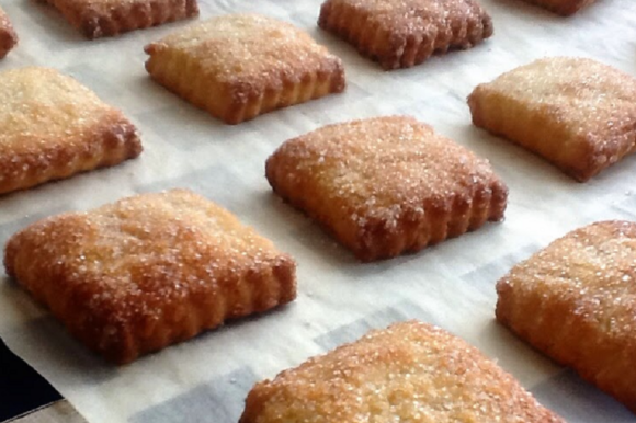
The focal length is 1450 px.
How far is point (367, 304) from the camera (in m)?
0.345
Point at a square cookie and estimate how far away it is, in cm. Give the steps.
Position in the image: (148, 271)
Endpoints: (8, 271), (293, 271)
Size in the image = 293 - 8 = 285 px
True size: about 6.4 cm
Depth = focal length * true size / size in the image = 1450 * 6.4 / 285 = 32.6 cm
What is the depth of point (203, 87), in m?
0.407
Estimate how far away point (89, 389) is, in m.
0.309
